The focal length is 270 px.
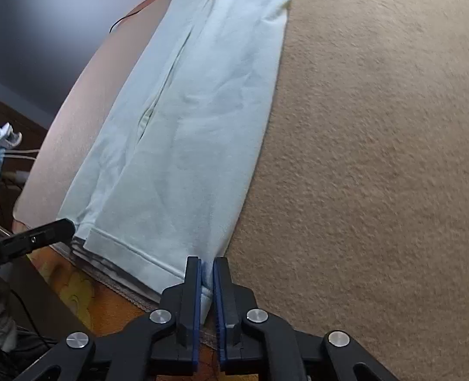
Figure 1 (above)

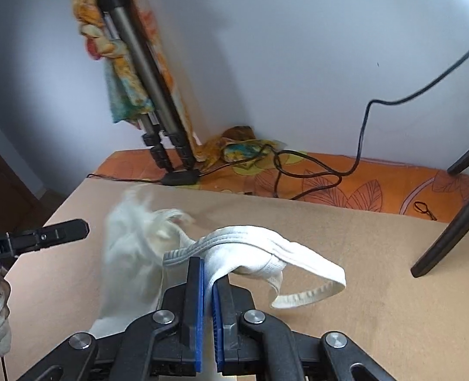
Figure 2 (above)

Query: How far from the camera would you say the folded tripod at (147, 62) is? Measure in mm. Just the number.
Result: 303
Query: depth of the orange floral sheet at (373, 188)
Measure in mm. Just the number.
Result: 297
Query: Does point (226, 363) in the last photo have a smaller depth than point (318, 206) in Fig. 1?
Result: Yes
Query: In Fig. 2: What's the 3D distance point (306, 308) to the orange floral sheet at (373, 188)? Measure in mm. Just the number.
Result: 168
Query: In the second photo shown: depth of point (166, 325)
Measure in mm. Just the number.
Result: 73
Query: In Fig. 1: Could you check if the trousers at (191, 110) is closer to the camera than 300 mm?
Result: Yes
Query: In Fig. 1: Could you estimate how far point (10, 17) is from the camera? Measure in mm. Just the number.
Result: 599
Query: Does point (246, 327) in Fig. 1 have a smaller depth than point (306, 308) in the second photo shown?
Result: Yes
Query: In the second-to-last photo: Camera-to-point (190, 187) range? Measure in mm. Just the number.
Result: 162
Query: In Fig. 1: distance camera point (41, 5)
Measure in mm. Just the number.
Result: 566
